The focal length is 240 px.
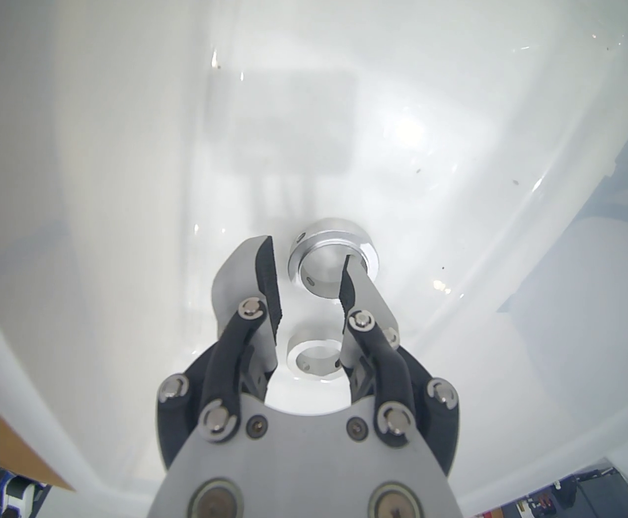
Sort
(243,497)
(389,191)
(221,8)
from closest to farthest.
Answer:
(243,497), (221,8), (389,191)

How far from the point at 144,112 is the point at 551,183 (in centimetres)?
20.3

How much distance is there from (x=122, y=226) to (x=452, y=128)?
0.176m

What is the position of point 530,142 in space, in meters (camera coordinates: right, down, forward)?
(0.104, -0.056, 0.109)

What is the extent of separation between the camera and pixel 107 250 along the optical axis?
0.133 metres

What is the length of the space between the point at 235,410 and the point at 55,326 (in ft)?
0.656

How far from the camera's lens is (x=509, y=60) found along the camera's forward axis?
9.2 centimetres

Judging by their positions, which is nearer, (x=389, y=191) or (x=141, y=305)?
(x=389, y=191)

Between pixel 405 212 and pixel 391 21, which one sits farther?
pixel 405 212

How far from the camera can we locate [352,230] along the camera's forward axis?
0.124 metres

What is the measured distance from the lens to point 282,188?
0.118m

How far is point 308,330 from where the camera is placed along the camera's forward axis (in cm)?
16.6

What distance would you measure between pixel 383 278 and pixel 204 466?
12.4cm

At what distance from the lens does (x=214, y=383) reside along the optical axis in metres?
0.066

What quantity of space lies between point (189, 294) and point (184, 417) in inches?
3.99

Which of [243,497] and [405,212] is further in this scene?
[405,212]

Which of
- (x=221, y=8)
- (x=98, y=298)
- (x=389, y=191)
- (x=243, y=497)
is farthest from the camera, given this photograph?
(x=98, y=298)

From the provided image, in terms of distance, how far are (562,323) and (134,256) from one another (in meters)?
0.333

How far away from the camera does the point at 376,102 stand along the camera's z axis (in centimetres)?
10.0

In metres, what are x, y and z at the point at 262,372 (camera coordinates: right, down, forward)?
(-0.019, 0.043, 0.087)

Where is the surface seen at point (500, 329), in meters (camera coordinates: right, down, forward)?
(0.144, 0.054, 0.178)

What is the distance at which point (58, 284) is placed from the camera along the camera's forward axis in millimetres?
139

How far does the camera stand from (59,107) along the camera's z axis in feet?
0.311
